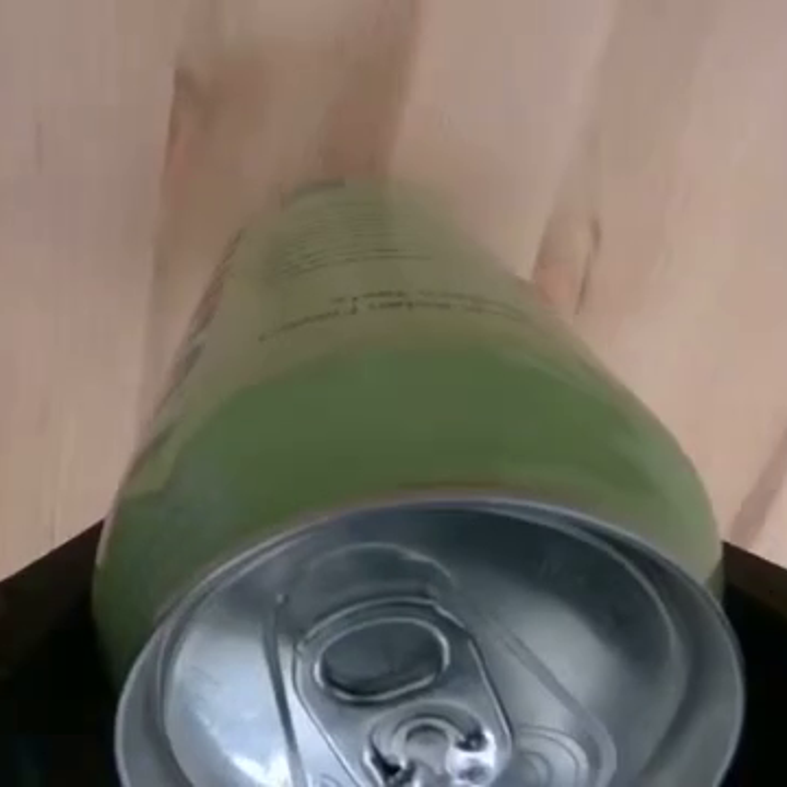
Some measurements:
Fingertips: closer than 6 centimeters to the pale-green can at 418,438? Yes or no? Yes.
